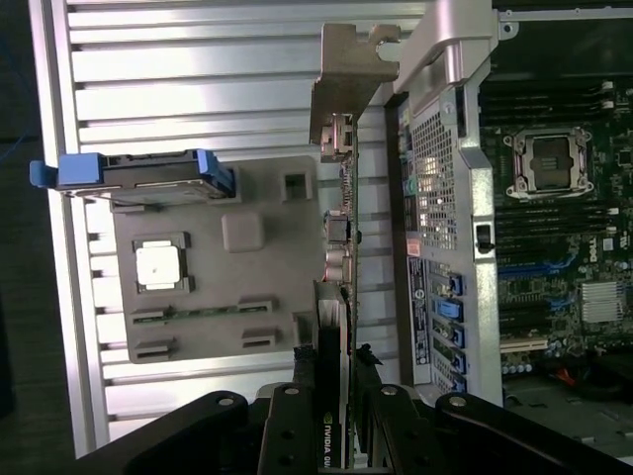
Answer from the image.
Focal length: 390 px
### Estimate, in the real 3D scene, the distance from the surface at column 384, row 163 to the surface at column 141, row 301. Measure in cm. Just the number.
30.1

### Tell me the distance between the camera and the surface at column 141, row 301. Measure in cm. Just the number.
41.1

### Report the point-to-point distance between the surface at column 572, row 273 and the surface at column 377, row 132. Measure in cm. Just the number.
27.1

